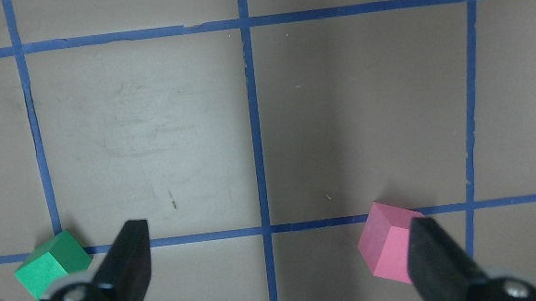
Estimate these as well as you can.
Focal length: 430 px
Q1. How far off is the green cube located at (60, 257) from the hand's fingertips?
A1. I estimate 38.3 centimetres.

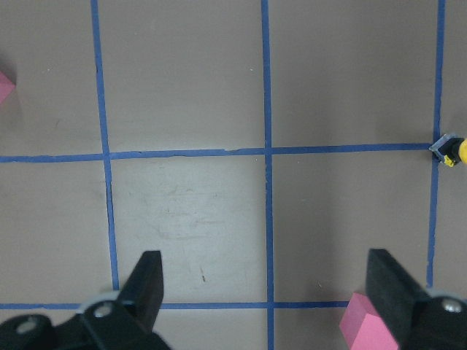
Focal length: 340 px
Q2. How far off is the pink cube located at (365, 332) from the hand's fingertips?
A2. I estimate 38.3 centimetres.

